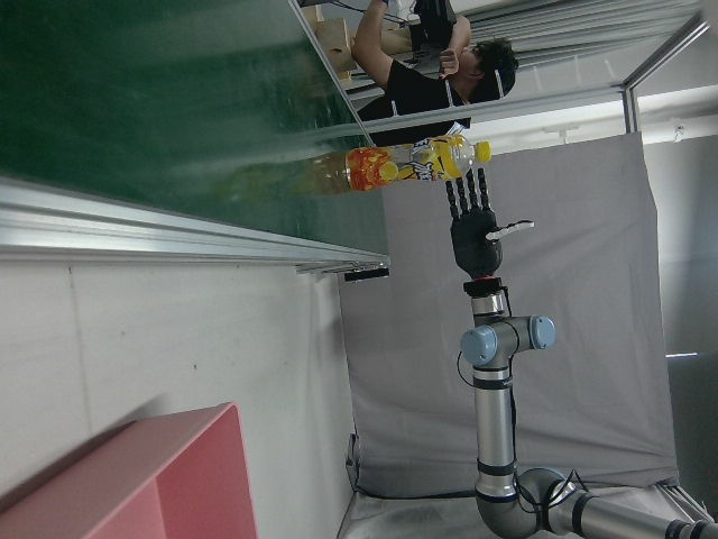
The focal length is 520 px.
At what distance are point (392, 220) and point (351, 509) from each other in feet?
2.745

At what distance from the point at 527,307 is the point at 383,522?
28.88 inches

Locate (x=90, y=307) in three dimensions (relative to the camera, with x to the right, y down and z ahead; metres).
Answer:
(-0.254, 0.035, 0.486)

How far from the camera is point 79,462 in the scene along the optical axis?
0.437 meters

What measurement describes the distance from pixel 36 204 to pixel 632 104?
1647 millimetres

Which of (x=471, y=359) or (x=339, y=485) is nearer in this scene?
(x=471, y=359)

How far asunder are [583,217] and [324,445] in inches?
38.32

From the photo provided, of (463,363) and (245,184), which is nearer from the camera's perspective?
(245,184)

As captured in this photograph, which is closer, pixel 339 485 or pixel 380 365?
pixel 339 485

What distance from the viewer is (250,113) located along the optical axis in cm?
39.0

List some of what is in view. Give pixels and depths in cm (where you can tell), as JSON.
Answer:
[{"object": "person", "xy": [413, 92], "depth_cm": 167.2}, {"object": "pink basket", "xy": [169, 471]}]

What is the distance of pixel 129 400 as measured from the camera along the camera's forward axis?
528 mm

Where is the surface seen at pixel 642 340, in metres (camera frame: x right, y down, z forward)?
(0.815, 0.206, 1.499)

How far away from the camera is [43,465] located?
1.339ft

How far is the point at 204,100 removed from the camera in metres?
0.307

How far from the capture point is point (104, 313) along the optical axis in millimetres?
505

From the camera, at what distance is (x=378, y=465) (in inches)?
63.85

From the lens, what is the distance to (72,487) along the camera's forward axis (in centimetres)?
38.5
